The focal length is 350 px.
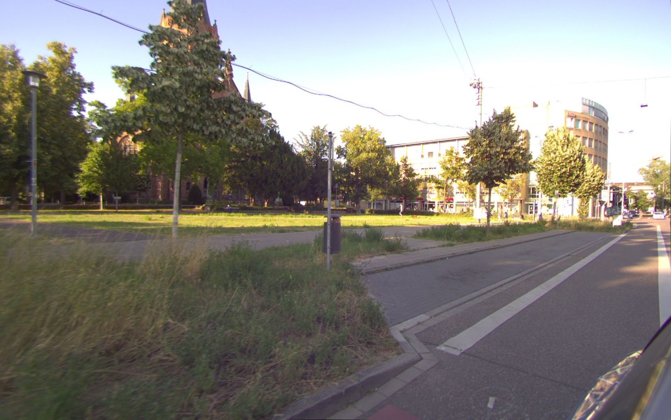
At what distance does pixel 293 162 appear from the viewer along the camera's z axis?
48.9m

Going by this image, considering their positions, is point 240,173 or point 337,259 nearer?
point 337,259

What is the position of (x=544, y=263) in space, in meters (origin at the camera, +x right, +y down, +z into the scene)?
(5.97, 1.55, 9.71)

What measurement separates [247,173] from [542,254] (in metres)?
39.1

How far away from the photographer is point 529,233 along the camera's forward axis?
18995 mm

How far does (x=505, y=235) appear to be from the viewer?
1680 cm

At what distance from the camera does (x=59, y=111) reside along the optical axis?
3089 cm

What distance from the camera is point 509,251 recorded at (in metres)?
11.9

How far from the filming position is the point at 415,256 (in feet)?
30.8

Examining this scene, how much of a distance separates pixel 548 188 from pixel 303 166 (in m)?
31.5

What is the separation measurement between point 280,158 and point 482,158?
33985 mm

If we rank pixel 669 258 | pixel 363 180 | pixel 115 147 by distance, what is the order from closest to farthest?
pixel 669 258 < pixel 115 147 < pixel 363 180

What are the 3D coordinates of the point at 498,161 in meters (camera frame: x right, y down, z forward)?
(8.17, -2.09, 16.93)

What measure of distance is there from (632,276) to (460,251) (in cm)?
409

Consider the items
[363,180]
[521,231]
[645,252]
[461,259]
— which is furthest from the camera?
[363,180]

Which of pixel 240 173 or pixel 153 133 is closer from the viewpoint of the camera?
pixel 153 133

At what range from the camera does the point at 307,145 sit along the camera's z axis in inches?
2318

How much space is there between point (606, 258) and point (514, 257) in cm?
313

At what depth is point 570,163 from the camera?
26326mm

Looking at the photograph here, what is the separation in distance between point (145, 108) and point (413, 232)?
43.7 feet

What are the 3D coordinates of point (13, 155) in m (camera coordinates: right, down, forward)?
(-24.28, -3.72, 26.48)

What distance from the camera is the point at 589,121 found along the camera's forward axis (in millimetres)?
77441
